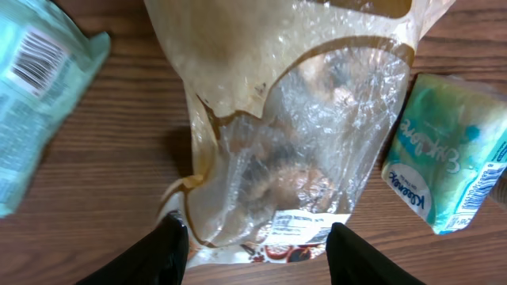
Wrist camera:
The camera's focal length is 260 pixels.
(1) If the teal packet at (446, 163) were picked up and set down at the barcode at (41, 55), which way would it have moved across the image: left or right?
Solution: Left.
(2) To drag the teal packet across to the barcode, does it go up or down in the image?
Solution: Up.
